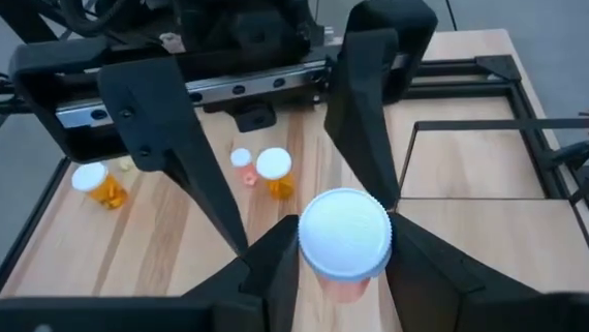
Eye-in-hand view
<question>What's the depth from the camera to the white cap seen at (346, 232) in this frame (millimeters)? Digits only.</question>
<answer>87</answer>
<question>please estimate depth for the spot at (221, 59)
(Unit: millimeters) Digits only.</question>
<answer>153</answer>
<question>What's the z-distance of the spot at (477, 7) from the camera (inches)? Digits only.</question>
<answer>83.6</answer>
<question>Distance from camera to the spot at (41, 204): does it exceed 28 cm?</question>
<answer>yes</answer>
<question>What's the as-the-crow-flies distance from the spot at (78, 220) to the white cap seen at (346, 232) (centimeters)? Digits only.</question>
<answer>53.2</answer>
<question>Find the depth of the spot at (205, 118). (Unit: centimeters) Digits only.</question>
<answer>59.2</answer>
